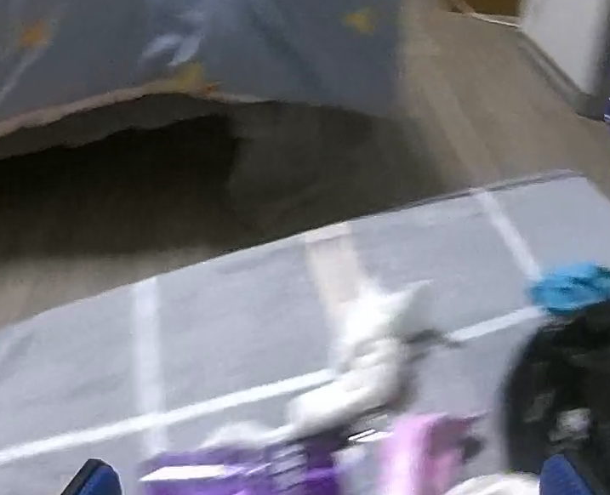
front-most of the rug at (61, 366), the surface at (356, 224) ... the rug at (61, 366)
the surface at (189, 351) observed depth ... 29.3 centimetres
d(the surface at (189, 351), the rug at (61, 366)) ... 8.3 centimetres
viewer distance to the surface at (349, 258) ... 33.8 centimetres
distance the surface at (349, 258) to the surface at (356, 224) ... 3.3 centimetres
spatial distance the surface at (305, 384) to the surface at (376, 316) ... 5.4 centimetres
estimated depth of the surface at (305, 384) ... 27.3 centimetres
